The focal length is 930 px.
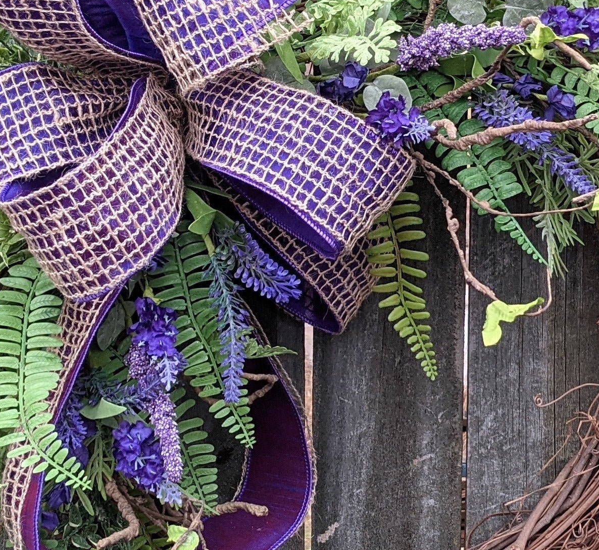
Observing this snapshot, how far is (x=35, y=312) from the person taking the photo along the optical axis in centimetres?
87

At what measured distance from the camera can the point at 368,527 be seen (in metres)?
1.16

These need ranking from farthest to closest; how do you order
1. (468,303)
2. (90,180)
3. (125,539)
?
(468,303), (125,539), (90,180)

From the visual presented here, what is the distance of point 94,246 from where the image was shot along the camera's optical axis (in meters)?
0.80

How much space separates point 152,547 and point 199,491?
12cm

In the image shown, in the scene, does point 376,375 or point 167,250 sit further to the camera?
point 376,375

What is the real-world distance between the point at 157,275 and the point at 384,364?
34cm

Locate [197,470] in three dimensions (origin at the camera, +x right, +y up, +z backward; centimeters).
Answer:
(-10, -20, -96)

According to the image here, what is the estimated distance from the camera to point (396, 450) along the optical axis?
1148mm

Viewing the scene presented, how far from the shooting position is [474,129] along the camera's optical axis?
0.92 meters

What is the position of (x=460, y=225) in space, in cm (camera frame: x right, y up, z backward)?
(19, 6, -108)

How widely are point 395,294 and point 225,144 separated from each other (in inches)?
10.4

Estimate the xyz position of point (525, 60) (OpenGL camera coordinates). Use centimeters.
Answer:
(22, 21, -90)

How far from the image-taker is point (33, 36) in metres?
0.82

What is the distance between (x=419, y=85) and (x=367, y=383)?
0.39 metres

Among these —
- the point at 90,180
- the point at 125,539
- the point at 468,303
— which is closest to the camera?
the point at 90,180

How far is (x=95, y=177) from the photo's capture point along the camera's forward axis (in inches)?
31.2

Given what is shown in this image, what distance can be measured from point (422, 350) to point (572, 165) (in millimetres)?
250

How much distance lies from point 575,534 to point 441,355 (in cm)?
25

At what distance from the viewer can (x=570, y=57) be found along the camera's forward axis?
87 centimetres

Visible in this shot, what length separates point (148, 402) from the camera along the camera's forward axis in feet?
2.94
